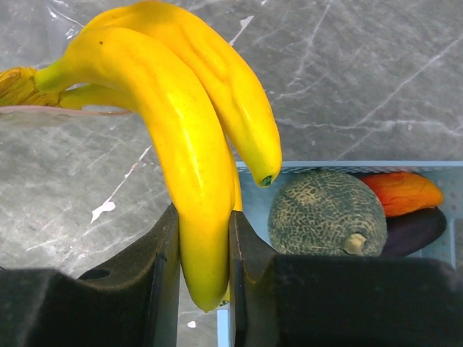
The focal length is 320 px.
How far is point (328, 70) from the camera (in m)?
0.421
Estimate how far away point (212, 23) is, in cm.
40.5
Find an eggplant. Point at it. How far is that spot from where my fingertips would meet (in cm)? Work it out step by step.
Where the fingertips would meet: pixel (209, 215), depth: about 14.9 cm
Eggplant: pixel (416, 228), depth: about 37.2 cm
Ahead = object depth - fingertip depth = 37.2 - 14.9 = 22.3 cm
Right of the fingertips: about 23.4 cm
Down from the fingertips: about 4.4 cm
Distance = sqrt(ahead^2 + right^2 + down^2) = sqrt(22.3^2 + 23.4^2 + 4.4^2) = 32.6 cm
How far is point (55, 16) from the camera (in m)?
0.384
